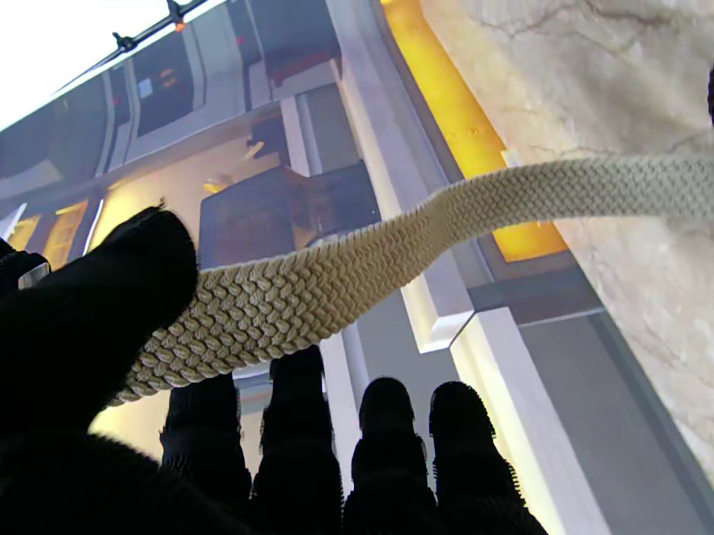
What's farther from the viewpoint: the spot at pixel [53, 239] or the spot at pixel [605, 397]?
the spot at pixel [53, 239]
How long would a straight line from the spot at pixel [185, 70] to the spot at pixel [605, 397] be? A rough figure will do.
approximately 0.90 meters
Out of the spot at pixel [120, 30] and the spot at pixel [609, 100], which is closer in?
the spot at pixel [609, 100]
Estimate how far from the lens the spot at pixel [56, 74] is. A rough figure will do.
approximately 0.86 meters
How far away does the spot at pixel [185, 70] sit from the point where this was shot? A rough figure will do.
approximately 0.83 meters
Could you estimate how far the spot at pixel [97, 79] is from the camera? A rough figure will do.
approximately 0.89 meters
